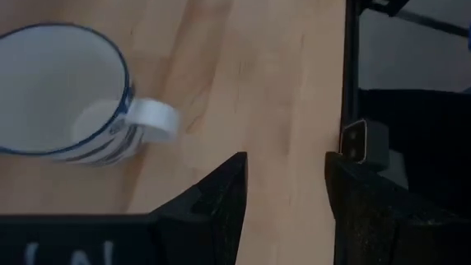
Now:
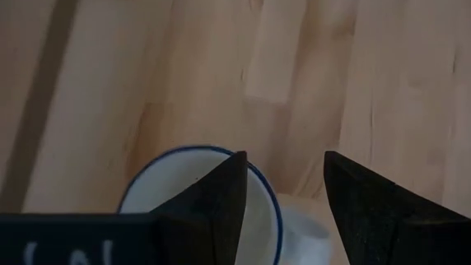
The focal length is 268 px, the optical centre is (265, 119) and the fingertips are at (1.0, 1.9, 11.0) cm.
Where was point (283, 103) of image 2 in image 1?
[166, 56]
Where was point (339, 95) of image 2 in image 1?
[214, 54]
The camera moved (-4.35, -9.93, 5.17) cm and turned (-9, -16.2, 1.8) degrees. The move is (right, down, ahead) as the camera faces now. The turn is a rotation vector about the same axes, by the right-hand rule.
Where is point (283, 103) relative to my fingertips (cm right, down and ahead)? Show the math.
In image 1: (166, 56)
Lens distortion: small
Corrected for the turn = (166, 56) rotated by (9, 16.2, -1.8) degrees = (241, 17)
Shift in y = 17 − 103 = -86 px
Pixels from centre = 17 − 119 = -102 px
Depth = (focal length × move down − pixels from centre × move ahead) / shift = (268 × (-9.93) − (-102) × 5.17) / (-86) = (-2661.24 − (-527.34)) / (-86) = -2133.9 / (-86) = 24.8 cm
Right of the camera = (x − centre x) × depth / focal length = (283 − 265) × 24.8 / 268 = 1.7 cm
Down from the camera = (y − centre y) × depth / focal length = (103 − 119) × 24.8 / 268 = -1.5 cm
Offset = (right, down, depth) − fingertips = (1.7, -1.5, 24.8) − (1.0, 1.9, 11.0) = (0.7, -3.4, 13.8) cm
Is that point where the fingertips would close? no
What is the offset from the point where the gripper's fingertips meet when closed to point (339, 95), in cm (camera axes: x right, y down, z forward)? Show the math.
In image 1: (214, 54)
Lens distortion: small
Corrected for the turn = (214, 54) rotated by (9, 16.2, -1.8) degrees = (287, 9)
Shift in y = 9 − 95 = -86 px
Pixels from centre = 9 − 119 = -110 px
Depth = (focal length × move down − pixels from centre × move ahead) / shift = (268 × (-9.93) − (-110) × 5.17) / (-86) = (-2661.24 − (-568.7)) / (-86) = -2092.54 / (-86) = 24.3 cm
Right of the camera = (x − centre x) × depth / focal length = (339 − 265) × 24.3 / 268 = 6.7 cm
Down from the camera = (y − centre y) × depth / focal length = (95 − 119) × 24.3 / 268 = -2.2 cm
Offset = (right, down, depth) − fingertips = (6.7, -2.2, 24.3) − (1.0, 1.9, 11.0) = (5.7, -4.1, 13.3) cm
Is that point where the fingertips would close? no
